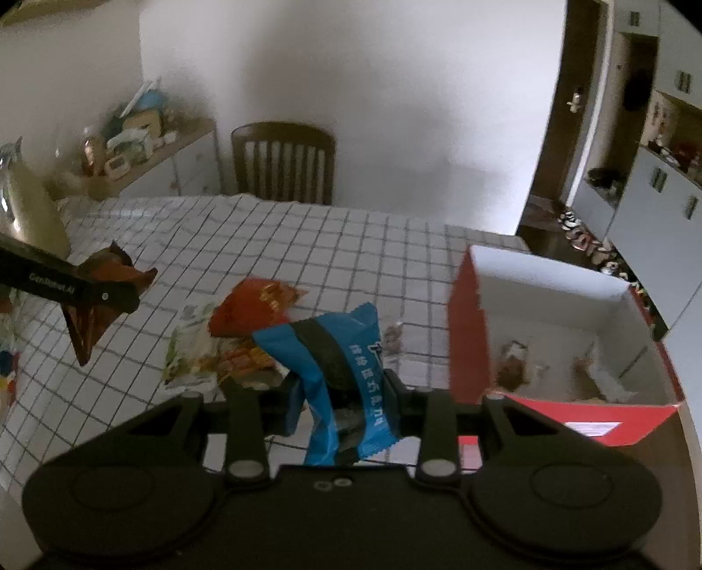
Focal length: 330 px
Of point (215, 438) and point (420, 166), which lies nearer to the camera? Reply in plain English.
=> Depth-wise, of point (215, 438) and point (420, 166), the nearer is point (215, 438).
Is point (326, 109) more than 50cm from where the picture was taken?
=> yes
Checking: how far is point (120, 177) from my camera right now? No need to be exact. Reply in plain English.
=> The camera is separated from point (120, 177) by 73cm.
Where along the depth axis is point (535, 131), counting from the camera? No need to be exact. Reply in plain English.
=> By my estimate, point (535, 131) is 95cm from the camera.
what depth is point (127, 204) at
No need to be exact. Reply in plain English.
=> Point (127, 204) has a depth from the camera of 65cm.
